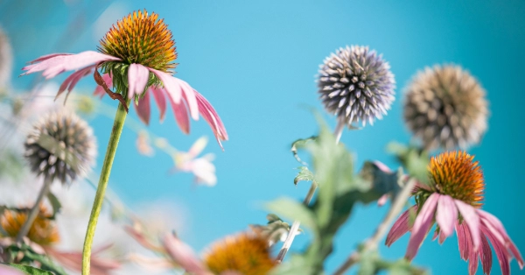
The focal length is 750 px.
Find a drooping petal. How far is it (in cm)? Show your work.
Pixel: (66, 63)
Edge pixels: (22, 69), (118, 58)
Size in the image = sqrt((118 - 22)^2 + (69 - 58)^2) = 97 px
Actual size: about 4.1 cm
Depth = focal length * actual size / size in the image = 750 * 4.1 / 97 = 31.7 cm
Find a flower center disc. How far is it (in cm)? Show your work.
Pixel: (141, 41)
Edge pixels: (106, 33), (176, 52)
Size in the image = sqrt((176 - 106)^2 + (52 - 33)^2) = 73 px
Actual size: about 3.7 cm
Depth = focal length * actual size / size in the image = 750 * 3.7 / 73 = 38.0 cm
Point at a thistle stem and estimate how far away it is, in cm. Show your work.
Pixel: (307, 201)
Edge pixels: (277, 263), (342, 121)
Size in the image = sqrt((342 - 277)^2 + (263 - 121)^2) = 156 px
Actual size: about 7.1 cm
Depth = focal length * actual size / size in the image = 750 * 7.1 / 156 = 34.1 cm
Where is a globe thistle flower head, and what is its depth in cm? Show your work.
Pixel: (445, 108)
Edge pixels: (416, 75), (477, 143)
Size in the image = sqrt((477 - 416)^2 + (143 - 75)^2) = 91 px
Actual size: about 3.5 cm
Depth = focal length * actual size / size in the image = 750 * 3.5 / 91 = 28.8 cm
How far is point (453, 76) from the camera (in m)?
0.297
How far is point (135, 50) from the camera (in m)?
0.374
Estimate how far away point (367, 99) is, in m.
0.438
